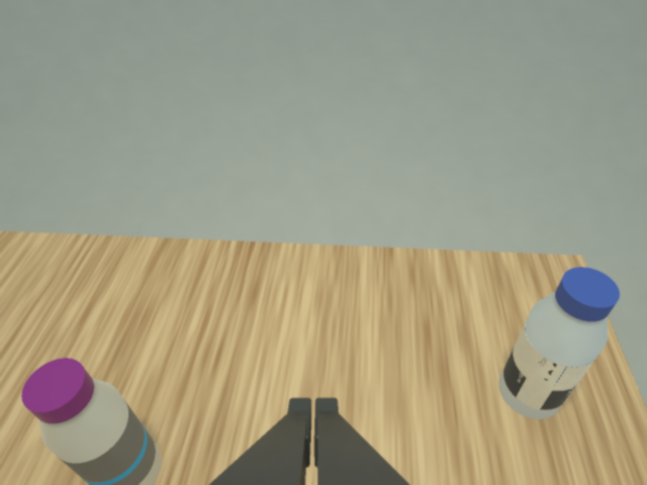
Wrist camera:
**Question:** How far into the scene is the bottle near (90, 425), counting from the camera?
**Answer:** 24.4 cm

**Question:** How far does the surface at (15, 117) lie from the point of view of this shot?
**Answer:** 200.2 cm

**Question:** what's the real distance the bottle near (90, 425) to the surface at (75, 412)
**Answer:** 1.4 cm

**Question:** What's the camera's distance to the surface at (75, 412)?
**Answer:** 23.4 cm

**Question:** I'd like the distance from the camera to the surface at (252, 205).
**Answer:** 153.3 cm

